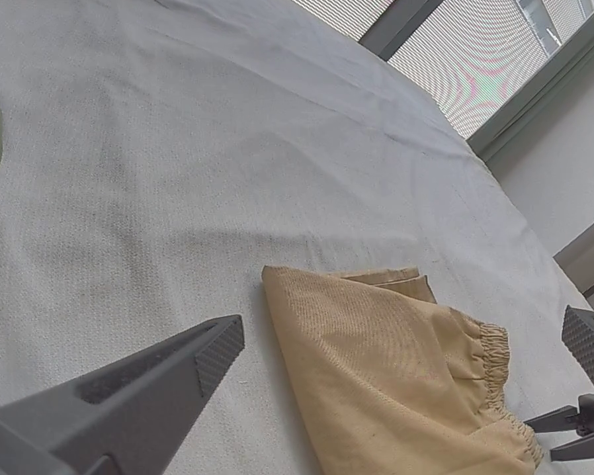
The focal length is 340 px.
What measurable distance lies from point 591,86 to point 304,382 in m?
2.19

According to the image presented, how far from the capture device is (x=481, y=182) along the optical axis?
3.129 ft

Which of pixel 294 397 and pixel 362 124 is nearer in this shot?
pixel 294 397

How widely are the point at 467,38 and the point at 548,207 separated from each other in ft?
3.60

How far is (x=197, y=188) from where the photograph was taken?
0.958 ft

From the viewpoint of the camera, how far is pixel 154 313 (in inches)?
8.57

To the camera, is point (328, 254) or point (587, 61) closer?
point (328, 254)

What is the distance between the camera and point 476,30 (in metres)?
1.27

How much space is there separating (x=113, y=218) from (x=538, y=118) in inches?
86.04

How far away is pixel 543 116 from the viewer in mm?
1594

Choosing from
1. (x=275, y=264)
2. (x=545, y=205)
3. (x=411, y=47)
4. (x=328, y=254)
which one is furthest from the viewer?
(x=545, y=205)

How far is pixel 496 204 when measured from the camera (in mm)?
897

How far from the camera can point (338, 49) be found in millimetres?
884

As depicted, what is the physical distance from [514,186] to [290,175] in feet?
6.31

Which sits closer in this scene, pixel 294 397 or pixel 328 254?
pixel 294 397

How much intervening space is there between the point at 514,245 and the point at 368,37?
109.4cm

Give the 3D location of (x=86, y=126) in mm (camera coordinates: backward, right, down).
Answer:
(-254, -171, -77)

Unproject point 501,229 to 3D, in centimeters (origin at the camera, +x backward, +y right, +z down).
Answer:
(-75.2, 49.7, -0.1)

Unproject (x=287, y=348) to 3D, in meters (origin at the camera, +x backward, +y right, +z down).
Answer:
(-0.232, -0.008, 0.073)

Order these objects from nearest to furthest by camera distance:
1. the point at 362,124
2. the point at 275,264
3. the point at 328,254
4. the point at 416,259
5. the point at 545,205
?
the point at 275,264 < the point at 328,254 < the point at 416,259 < the point at 362,124 < the point at 545,205

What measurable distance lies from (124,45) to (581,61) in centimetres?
221.3

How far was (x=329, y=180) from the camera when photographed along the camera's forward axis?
0.43 m

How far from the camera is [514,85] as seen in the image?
161.4 cm
